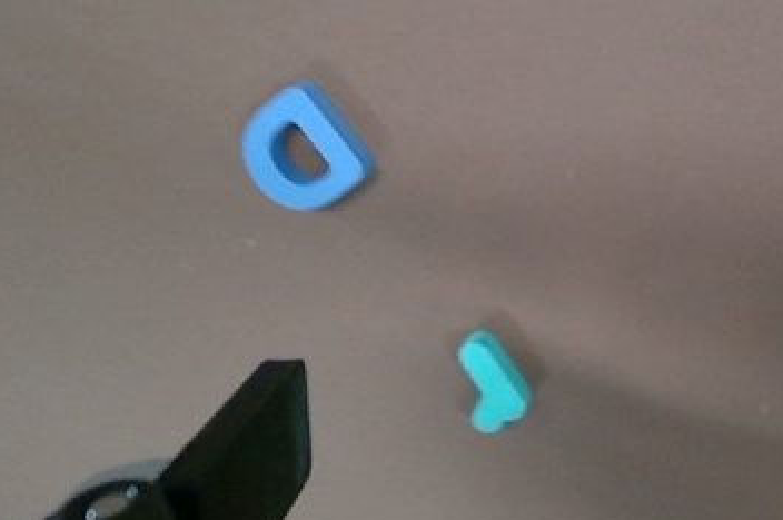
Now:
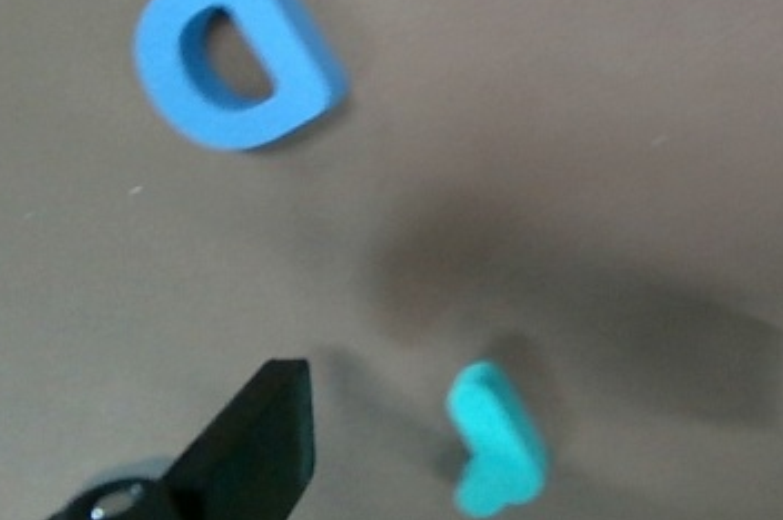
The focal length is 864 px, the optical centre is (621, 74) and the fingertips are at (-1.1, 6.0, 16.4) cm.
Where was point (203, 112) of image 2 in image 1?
[287, 187]
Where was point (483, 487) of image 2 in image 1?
[489, 411]
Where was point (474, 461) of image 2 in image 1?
[481, 395]
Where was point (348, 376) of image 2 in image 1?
[394, 345]
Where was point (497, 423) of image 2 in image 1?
[493, 370]
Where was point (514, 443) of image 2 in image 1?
[507, 382]
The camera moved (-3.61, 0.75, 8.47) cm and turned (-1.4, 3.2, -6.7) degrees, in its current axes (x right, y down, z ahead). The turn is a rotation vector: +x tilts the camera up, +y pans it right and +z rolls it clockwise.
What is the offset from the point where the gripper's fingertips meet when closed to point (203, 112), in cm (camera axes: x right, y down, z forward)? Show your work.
Same point in image 1: (287, 187)
Lens distortion: small
Corrected for the turn = (287, 187) rotated by (1.4, -3.2, 6.7) degrees = (221, 125)
Shift in x = 221 - 203 = 18 px
Pixels from centre = 221 - 621 = -400 px
Depth = (focal length × move right - pixels from centre × move ahead) / shift = (864 × (-3.61) - (-400) × 8.47) / 18 = (-3119.04 - (-3388)) / 18 = 268.96 / 18 = 14.9 cm
Right of the camera = (x - centre x) × depth / focal length = (203 - 621) × 14.9 / 864 = -7.2 cm
Down from the camera = (y - centre y) × depth / focal length = (112 - 74) × 14.9 / 864 = 0.7 cm
Offset = (right, down, depth) - fingertips = (-7.2, 0.7, 14.9) - (-1.1, 6.0, 16.4) = (-6.1, -5.3, -1.5) cm
Between the fingers? no
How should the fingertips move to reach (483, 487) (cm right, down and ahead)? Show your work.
Same point in image 1: (489, 411)
Lens distortion: small
Corrected for the turn = (489, 411) rotated by (1.4, -3.2, 6.7) degrees = (403, 370)
Shift in y = 370 - 487 = -117 px
Pixels from centre = 370 - 74 = 296 px
Depth = (focal length × move down - pixels from centre × move ahead) / shift = (864 × 0.75 - 296 × 8.47) / (-117) = (648 - 2507.12) / (-117) = -1859.12 / (-117) = 15.9 cm
Right of the camera = (x - centre x) × depth / focal length = (483 - 621) × 15.9 / 864 = -2.5 cm
Down from the camera = (y - centre y) × depth / focal length = (487 - 74) × 15.9 / 864 = 7.6 cm
Offset = (right, down, depth) - fingertips = (-2.5, 7.6, 15.9) - (-1.1, 6.0, 16.4) = (-1.4, 1.6, -0.5) cm
Between the fingers? maybe
